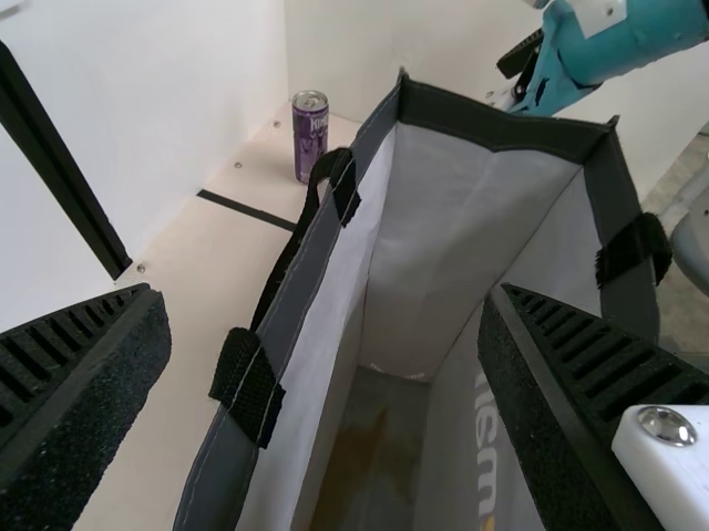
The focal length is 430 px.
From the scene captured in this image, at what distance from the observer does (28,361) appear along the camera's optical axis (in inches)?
3.21

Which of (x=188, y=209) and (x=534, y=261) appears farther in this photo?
(x=188, y=209)

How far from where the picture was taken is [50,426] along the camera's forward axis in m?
0.069

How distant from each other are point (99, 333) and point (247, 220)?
0.633m

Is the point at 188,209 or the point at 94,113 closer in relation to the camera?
the point at 94,113

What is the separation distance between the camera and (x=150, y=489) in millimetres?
471

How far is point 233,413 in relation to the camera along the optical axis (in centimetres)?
14.9

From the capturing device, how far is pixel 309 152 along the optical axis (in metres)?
0.712

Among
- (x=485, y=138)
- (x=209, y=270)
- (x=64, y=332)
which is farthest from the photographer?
(x=209, y=270)

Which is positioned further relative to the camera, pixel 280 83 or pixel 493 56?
pixel 280 83

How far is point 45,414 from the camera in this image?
0.231 feet

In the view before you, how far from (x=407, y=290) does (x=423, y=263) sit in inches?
1.73

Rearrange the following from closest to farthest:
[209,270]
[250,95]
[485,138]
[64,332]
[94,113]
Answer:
[64,332], [485,138], [94,113], [209,270], [250,95]

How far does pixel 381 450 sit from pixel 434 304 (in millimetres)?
207

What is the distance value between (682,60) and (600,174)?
0.531 meters

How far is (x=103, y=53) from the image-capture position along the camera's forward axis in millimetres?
480

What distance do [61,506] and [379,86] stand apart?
2.703 ft

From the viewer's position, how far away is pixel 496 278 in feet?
1.240

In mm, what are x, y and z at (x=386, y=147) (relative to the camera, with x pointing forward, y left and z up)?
(286, -21, 73)

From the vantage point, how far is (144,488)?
1.545 ft

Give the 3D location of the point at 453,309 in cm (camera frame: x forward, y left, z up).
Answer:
(42.4, -9.7, -4.9)

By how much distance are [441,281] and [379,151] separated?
0.162 metres

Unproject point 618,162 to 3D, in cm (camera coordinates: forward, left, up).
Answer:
(24.9, -15.4, 5.6)
